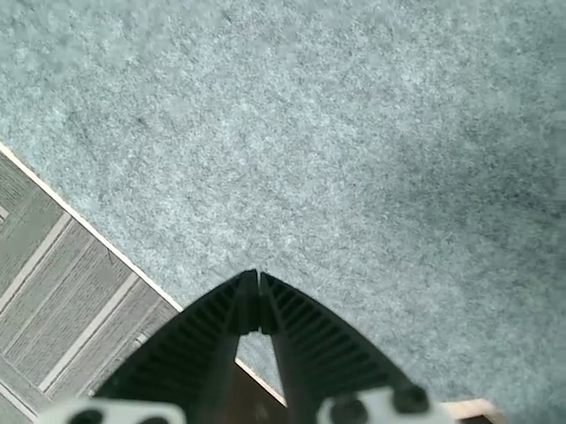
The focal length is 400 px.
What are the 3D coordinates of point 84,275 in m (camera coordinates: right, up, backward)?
(-0.508, -0.160, -1.032)

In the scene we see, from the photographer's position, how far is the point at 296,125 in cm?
23.6

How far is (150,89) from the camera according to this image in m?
0.24

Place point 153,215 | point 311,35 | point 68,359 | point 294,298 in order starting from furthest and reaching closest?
point 68,359 → point 153,215 → point 311,35 → point 294,298

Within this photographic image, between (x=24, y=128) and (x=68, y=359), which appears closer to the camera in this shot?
(x=24, y=128)

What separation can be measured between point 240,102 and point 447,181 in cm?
12.9

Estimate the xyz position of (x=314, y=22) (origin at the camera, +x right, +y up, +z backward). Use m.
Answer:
(0.018, 0.107, -0.225)

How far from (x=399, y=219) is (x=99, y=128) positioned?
0.19 meters

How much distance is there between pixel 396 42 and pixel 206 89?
11.2 centimetres

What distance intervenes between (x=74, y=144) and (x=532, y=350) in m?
0.31

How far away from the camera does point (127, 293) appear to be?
1070mm

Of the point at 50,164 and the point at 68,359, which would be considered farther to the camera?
the point at 68,359

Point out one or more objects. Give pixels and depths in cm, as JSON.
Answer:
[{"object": "tiled floor", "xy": [54, 282], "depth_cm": 104.0}]

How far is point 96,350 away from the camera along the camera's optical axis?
1076 millimetres

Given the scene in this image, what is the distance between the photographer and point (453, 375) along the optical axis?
24.5cm

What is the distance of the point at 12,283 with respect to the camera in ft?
3.46

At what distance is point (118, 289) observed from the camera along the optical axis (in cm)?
106.2

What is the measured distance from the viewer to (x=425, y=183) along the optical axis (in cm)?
23.0
